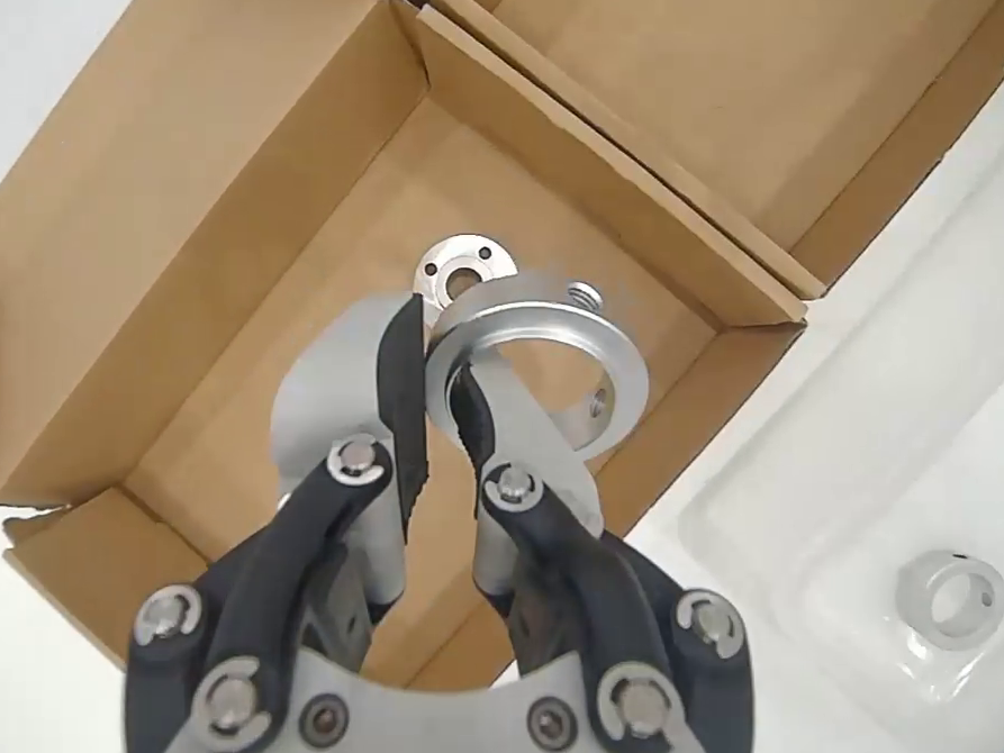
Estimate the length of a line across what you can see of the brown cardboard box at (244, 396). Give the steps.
Actual span ≈ 32.3 cm
Edge pixels: (68, 615), (512, 67)
Span in pixels = √((512 - 68)² + (615 - 67)²) = 705 px
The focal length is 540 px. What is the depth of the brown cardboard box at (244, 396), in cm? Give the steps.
Distance = focal length · actual span / span in pixels = 540 · 32.3 / 705 = 24.7 cm
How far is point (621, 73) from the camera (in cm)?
28.1
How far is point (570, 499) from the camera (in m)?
0.09
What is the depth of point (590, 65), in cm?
28.3
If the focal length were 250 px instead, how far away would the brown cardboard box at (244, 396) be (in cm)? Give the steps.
Distance = focal length · actual span / span in pixels = 250 · 32.3 / 705 = 11.5 cm
